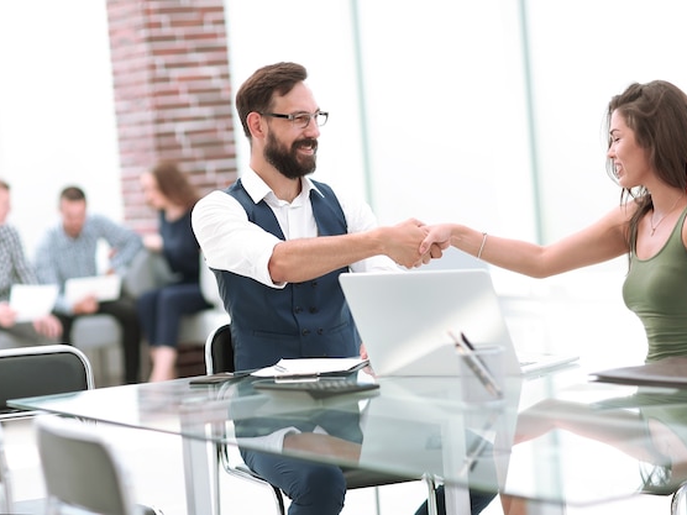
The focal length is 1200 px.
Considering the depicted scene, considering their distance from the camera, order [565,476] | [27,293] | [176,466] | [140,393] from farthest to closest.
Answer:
[27,293]
[176,466]
[140,393]
[565,476]

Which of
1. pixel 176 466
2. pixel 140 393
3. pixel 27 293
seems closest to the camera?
pixel 140 393

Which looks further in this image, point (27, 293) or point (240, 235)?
point (27, 293)

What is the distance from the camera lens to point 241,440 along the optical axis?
1.99m

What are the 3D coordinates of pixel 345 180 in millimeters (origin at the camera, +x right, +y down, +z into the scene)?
(12, -482, 7543)

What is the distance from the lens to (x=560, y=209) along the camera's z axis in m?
5.99

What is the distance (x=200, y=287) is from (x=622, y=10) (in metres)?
3.23

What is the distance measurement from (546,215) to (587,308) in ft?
2.05

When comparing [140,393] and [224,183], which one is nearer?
[140,393]

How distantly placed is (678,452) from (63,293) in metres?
5.97

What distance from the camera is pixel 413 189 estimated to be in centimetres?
710

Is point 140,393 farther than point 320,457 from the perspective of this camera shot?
Yes

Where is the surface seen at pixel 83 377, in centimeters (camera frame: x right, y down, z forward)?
(-67, 31, 310)

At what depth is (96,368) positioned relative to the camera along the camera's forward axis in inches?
289

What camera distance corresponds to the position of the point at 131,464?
18.4 feet

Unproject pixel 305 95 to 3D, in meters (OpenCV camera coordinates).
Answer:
(-0.10, -0.45, 3.32)

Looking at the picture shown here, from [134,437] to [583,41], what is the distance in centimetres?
309

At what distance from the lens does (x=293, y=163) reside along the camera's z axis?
3.27m

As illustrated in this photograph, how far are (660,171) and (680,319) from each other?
0.36 meters

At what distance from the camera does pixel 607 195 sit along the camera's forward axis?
18.6ft

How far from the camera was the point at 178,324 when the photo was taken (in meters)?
7.50

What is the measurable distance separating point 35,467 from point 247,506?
5.14 feet

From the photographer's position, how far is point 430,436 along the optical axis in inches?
74.6
